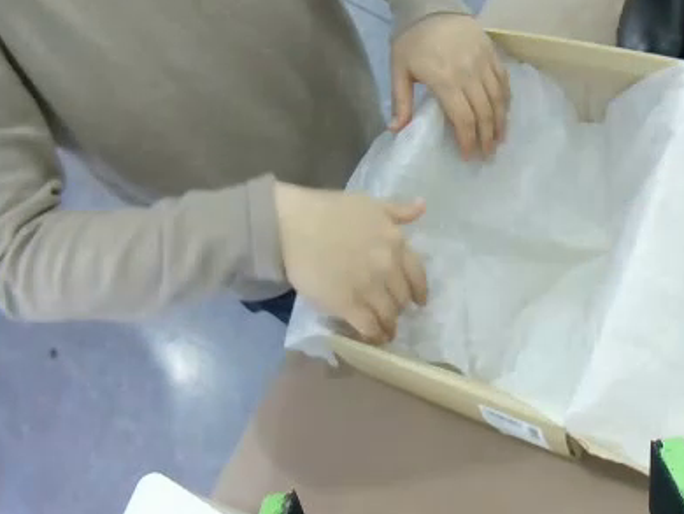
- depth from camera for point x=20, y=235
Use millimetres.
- 468mm.
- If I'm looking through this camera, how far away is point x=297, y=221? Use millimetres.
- 468mm.
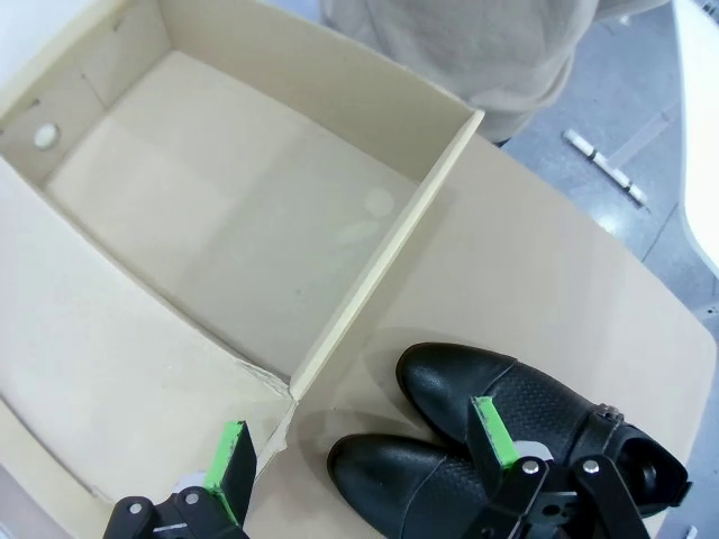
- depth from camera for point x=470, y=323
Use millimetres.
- 333mm.
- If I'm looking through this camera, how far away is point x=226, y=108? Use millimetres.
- 356mm.
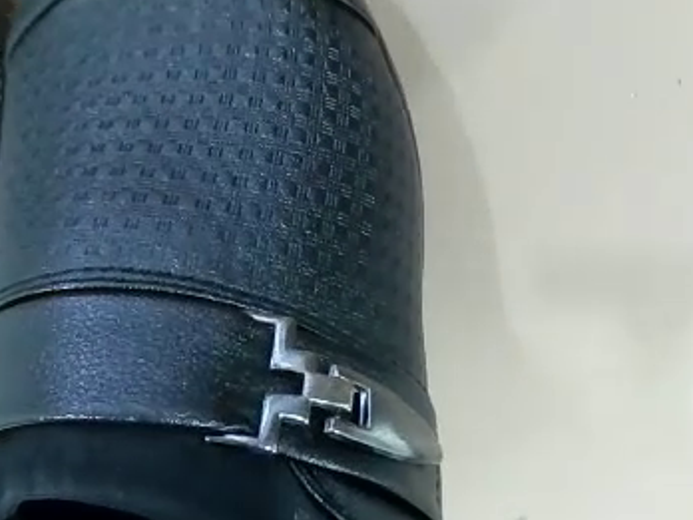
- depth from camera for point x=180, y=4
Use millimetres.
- 122mm.
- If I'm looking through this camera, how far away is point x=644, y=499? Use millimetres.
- 245mm.
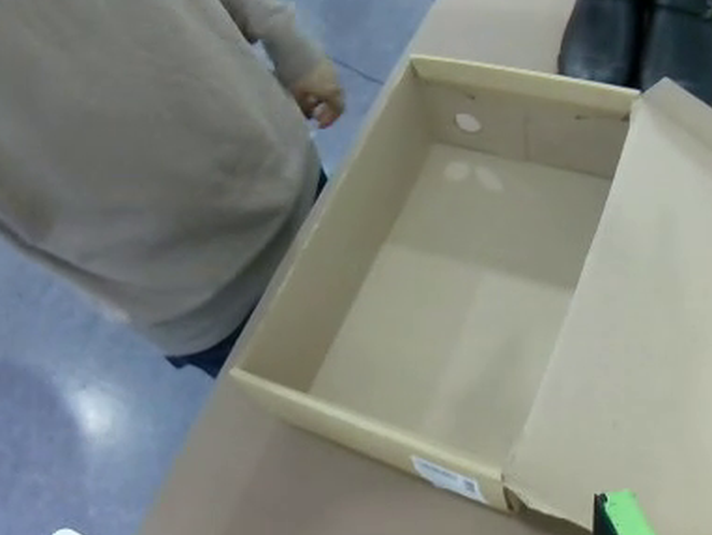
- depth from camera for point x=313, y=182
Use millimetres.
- 821mm.
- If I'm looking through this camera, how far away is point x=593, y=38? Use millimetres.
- 643mm.
